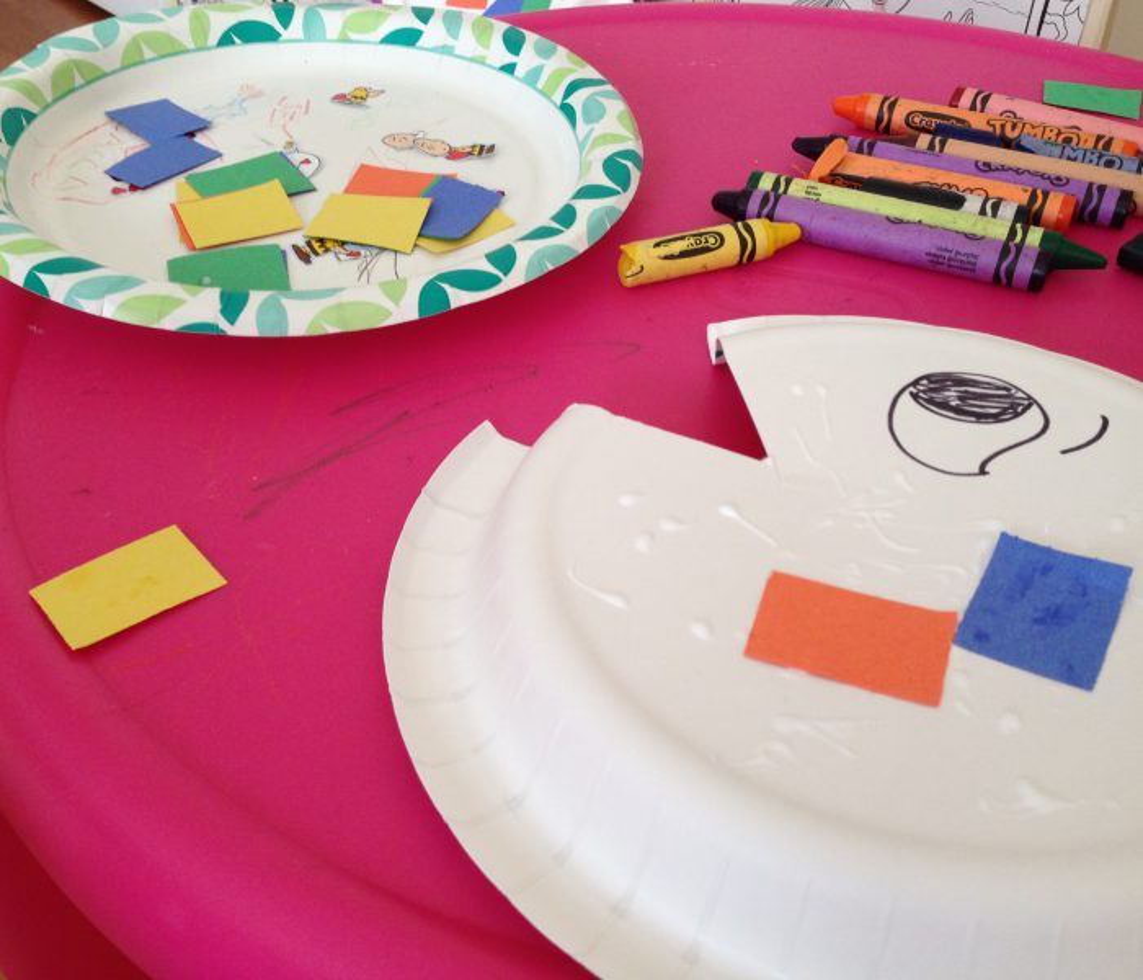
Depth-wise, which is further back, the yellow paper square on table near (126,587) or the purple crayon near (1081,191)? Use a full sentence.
From the camera's viewpoint, the farther of the yellow paper square on table near (126,587) and the purple crayon near (1081,191) is the purple crayon.

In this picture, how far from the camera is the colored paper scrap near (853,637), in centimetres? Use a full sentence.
The colored paper scrap near (853,637) has a depth from the camera of 45.8 cm.

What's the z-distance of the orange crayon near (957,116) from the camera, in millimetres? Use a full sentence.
From the viewpoint of this photo, the orange crayon near (957,116) is 665 mm away.

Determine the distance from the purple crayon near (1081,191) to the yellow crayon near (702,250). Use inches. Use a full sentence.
The estimated distance from the yellow crayon near (702,250) to the purple crayon near (1081,191) is 5.5 in.

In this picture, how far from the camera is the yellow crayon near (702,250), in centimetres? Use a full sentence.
The yellow crayon near (702,250) has a depth from the camera of 60.4 cm.

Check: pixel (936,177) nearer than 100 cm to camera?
yes

